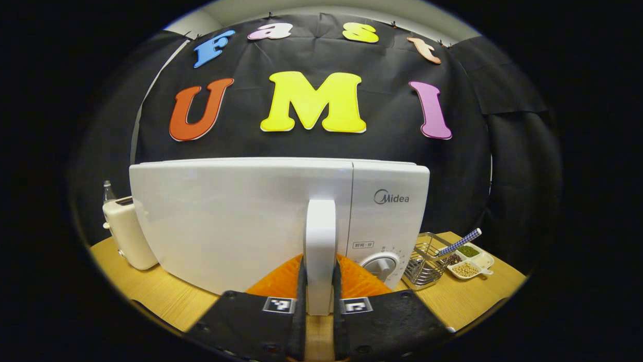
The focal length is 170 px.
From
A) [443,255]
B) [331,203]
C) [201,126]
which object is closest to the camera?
[331,203]

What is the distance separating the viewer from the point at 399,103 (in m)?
0.48

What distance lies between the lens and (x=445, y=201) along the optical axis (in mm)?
500

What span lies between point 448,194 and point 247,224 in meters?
0.67

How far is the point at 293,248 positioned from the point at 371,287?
7.3 centimetres

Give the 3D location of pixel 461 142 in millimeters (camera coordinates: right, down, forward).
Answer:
(576, -186, 485)

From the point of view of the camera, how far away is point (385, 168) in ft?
0.38

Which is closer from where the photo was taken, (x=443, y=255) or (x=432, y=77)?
(x=443, y=255)

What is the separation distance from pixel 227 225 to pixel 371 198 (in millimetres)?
122

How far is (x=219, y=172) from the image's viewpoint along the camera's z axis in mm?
115

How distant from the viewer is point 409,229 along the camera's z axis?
4.93 inches

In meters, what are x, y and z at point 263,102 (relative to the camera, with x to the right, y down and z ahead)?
(-0.193, -0.296, 0.472)

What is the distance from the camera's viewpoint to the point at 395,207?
0.395 feet

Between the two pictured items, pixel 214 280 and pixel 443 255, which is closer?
pixel 214 280

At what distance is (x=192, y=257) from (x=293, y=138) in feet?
1.43

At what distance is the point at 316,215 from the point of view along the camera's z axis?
109mm

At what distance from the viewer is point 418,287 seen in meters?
0.20

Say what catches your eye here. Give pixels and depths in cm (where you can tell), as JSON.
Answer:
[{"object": "wooden table", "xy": [165, 298]}, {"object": "round dial", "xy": [379, 264], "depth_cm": 12.5}, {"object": "bottle", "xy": [107, 191]}]
